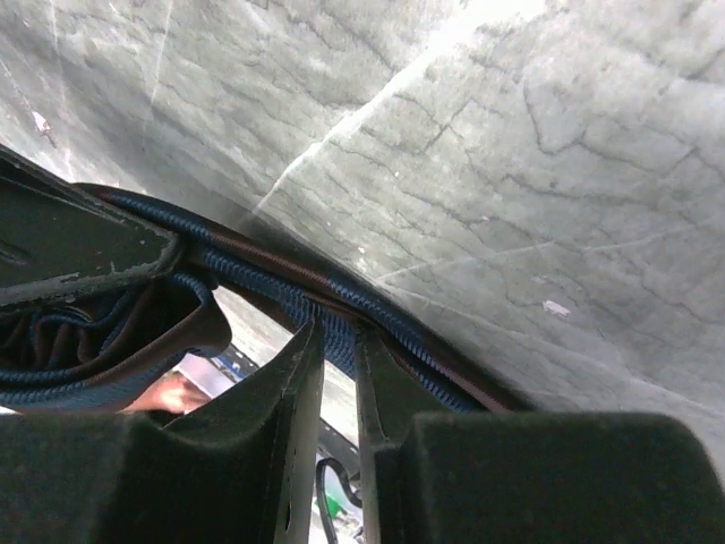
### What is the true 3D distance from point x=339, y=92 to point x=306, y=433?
6.5cm.

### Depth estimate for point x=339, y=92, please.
8.5cm.

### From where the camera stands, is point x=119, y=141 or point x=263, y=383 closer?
Point x=263, y=383.

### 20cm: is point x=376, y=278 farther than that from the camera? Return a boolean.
False

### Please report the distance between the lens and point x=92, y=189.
15.4cm.

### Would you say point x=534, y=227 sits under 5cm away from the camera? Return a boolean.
False

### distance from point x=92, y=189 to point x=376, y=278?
9.7cm.

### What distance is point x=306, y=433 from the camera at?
9.7cm.

